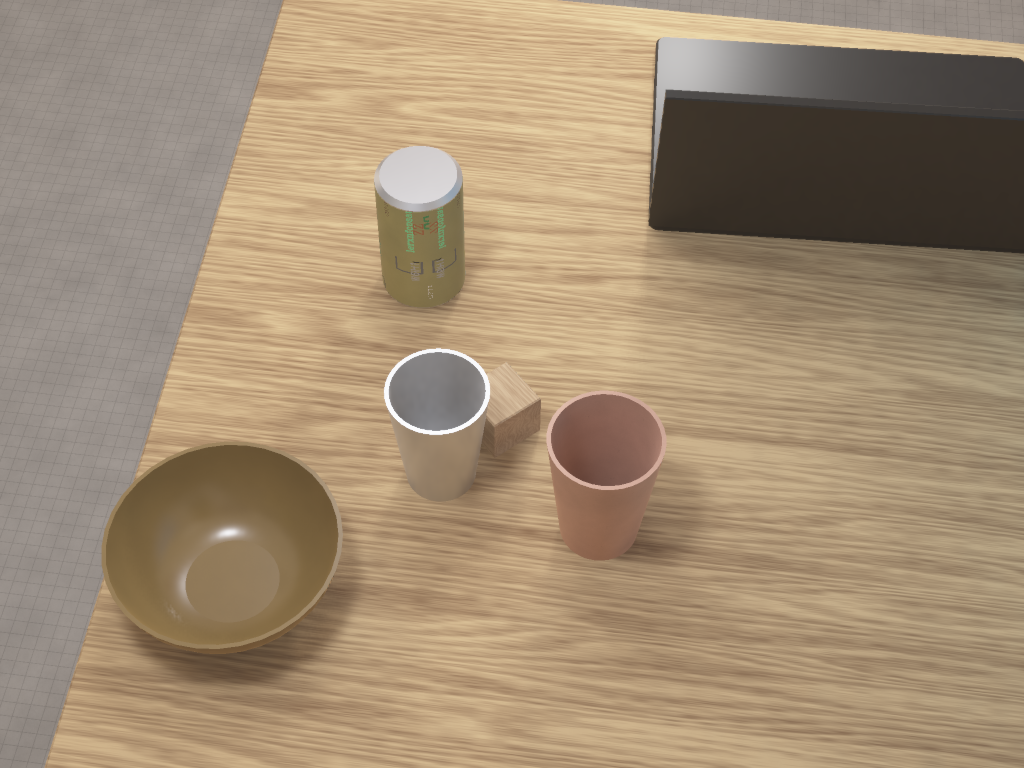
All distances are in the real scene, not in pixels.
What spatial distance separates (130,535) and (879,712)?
0.525m

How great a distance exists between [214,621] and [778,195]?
53.6cm

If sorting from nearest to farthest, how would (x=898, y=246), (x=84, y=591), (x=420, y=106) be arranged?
(x=898, y=246), (x=420, y=106), (x=84, y=591)

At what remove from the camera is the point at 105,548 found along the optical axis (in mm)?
1157

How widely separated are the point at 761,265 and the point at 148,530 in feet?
1.733

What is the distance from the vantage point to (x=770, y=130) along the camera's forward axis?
4.068ft

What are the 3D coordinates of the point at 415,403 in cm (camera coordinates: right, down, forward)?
(-6.9, 1.4, 123.2)

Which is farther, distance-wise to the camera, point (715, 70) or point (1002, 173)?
point (715, 70)

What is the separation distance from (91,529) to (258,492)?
0.817 meters

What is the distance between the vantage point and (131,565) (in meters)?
1.183

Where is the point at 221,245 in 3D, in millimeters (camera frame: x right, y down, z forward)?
(-235, -112, 1392)

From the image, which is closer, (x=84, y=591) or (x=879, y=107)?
(x=879, y=107)

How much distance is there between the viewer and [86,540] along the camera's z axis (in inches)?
77.52

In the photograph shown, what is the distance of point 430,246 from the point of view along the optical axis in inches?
50.81

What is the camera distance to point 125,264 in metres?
2.211

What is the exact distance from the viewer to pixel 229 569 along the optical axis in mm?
1211

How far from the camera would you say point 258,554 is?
1.218 meters
